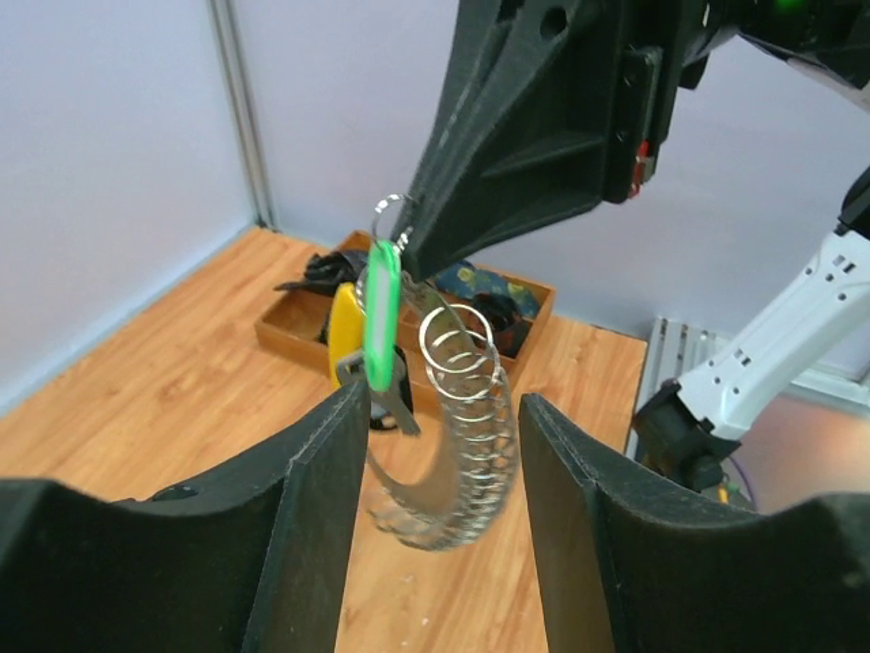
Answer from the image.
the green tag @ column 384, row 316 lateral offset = Left by 1.8 centimeters.
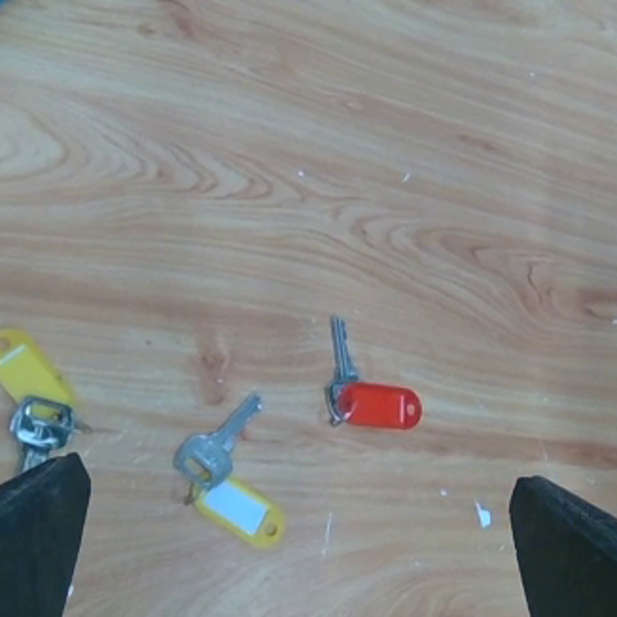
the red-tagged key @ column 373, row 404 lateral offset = Right by 3.6 centimeters.
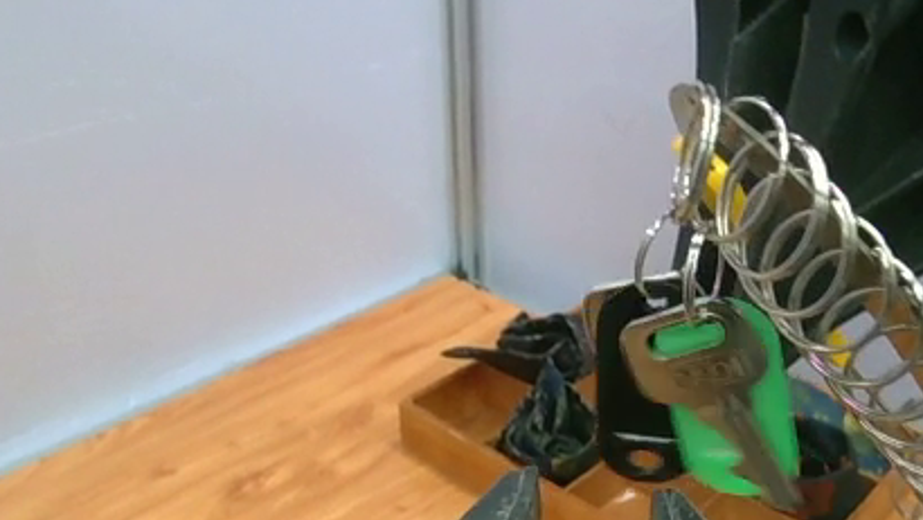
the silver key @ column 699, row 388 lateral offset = Right by 1.8 centimeters.
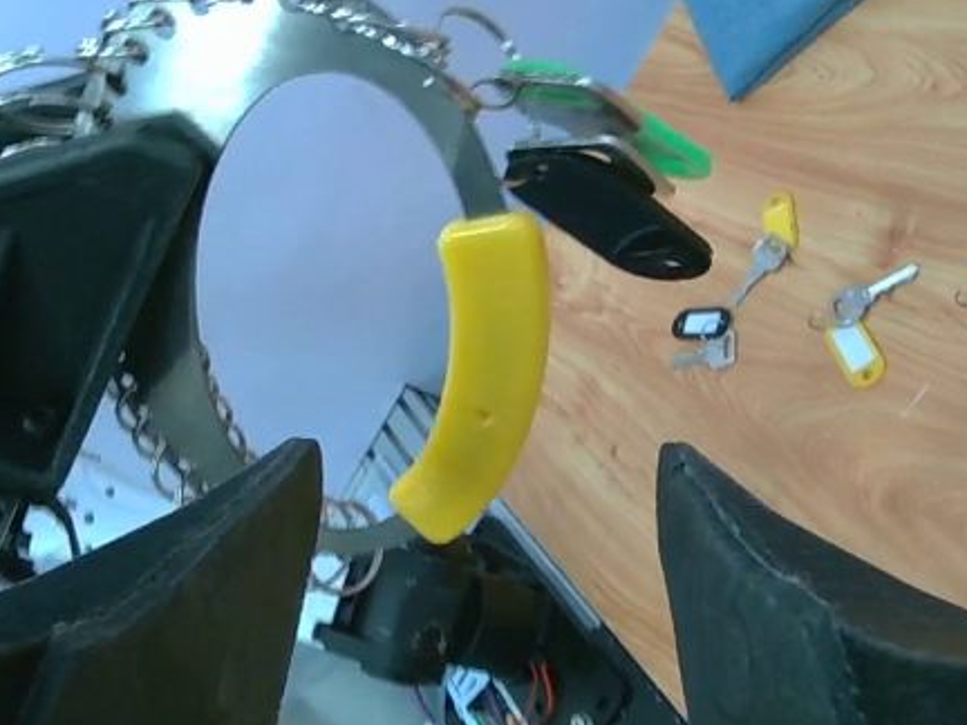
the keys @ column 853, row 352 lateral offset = Right by 18.8 centimeters.
